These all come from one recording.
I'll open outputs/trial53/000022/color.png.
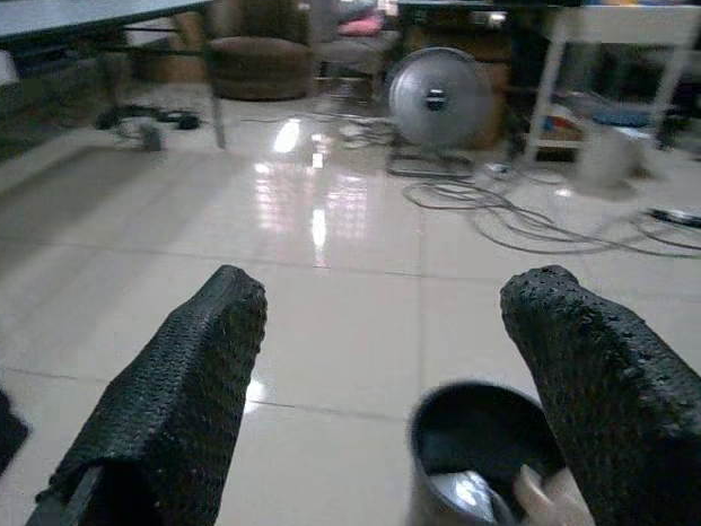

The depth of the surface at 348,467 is 88.6 centimetres.
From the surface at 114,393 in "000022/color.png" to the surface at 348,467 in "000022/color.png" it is 90.4 centimetres.
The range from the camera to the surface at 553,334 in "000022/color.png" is 8.3 centimetres.
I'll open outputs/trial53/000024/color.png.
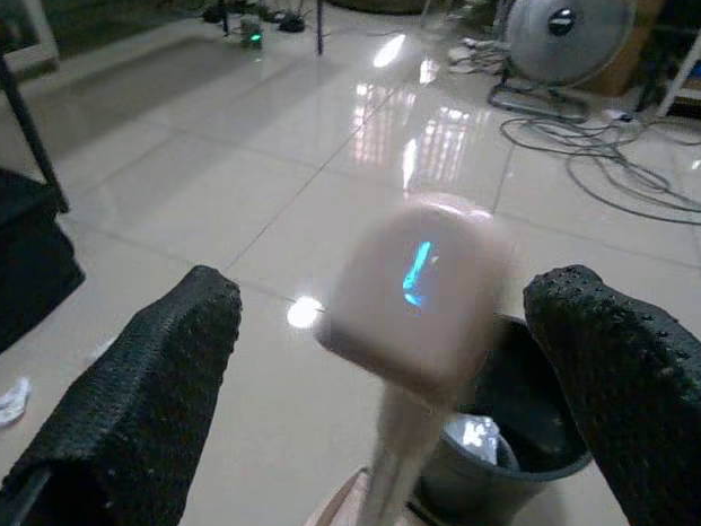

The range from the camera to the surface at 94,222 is 117.0 centimetres.
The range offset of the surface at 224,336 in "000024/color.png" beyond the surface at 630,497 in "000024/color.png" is 2.2 centimetres.
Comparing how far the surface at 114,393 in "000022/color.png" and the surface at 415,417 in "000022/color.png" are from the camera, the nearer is the surface at 114,393 in "000022/color.png".
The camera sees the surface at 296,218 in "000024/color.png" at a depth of 119.9 centimetres.
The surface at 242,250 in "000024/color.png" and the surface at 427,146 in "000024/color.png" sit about 74.5 centimetres from each other.
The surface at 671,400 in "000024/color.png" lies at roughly 6.3 centimetres from the camera.
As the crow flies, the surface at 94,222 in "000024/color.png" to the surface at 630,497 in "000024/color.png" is 131.2 centimetres.
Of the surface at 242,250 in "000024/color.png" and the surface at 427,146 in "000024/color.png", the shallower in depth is the surface at 242,250 in "000024/color.png".
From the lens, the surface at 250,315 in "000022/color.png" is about 9.2 centimetres away.
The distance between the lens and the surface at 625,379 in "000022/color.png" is 6.5 centimetres.
